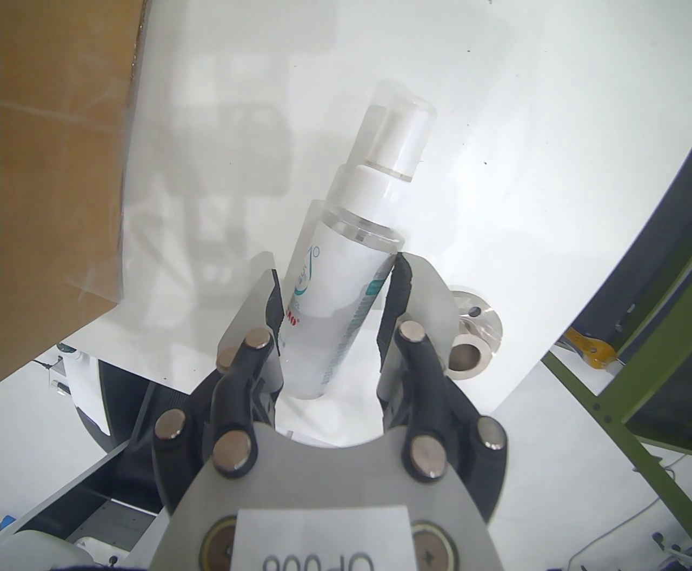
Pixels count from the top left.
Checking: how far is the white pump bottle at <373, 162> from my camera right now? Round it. It's roughly 11 centimetres from the lens.
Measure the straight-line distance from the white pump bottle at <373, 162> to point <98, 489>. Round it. About 90 centimetres apart.
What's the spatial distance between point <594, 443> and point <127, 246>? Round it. About 169 centimetres.
